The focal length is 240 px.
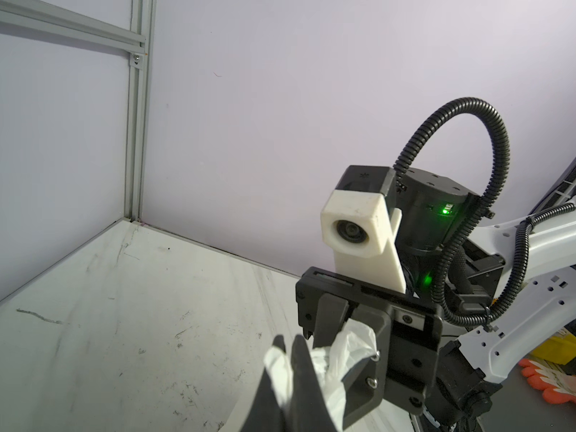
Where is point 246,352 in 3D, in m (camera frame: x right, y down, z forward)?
(-0.077, 0.233, 0.446)

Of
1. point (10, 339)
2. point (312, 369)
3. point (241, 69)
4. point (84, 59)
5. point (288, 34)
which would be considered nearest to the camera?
point (312, 369)

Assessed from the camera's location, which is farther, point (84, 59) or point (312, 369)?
point (84, 59)

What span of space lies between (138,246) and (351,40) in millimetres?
631

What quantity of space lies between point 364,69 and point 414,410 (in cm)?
54.7

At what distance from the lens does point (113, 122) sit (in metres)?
0.52

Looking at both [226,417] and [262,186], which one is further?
[262,186]

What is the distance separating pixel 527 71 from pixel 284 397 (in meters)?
0.74

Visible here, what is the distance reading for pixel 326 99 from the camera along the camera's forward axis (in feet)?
1.77

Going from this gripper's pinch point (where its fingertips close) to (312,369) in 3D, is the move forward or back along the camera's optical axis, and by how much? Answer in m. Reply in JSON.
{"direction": "back", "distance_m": 0.019}

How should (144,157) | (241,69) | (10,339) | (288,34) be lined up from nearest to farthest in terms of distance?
(10,339)
(288,34)
(241,69)
(144,157)

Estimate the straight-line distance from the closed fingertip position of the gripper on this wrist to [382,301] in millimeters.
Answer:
98

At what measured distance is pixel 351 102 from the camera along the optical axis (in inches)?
21.24

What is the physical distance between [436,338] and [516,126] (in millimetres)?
628

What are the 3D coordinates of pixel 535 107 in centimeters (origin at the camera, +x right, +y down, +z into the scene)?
(54.2, -22.3, 52.2)

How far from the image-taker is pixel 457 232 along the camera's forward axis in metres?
0.20

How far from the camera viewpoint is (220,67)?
0.53 metres

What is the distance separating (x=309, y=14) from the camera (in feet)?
1.57

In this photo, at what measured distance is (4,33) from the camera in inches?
11.68

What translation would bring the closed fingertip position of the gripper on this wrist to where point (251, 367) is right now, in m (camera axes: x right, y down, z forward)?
(-0.064, 0.197, 0.334)

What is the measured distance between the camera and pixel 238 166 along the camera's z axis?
2.024ft

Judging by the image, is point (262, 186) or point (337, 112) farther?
point (262, 186)

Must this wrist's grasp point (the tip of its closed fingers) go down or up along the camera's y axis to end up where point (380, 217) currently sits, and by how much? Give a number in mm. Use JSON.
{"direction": "up", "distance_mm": 49}

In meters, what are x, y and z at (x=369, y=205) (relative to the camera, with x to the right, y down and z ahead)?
(0.043, -0.005, 0.128)

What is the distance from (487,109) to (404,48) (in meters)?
0.44

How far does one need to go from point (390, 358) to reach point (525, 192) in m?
0.70

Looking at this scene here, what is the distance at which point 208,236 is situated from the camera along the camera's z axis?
70.8cm
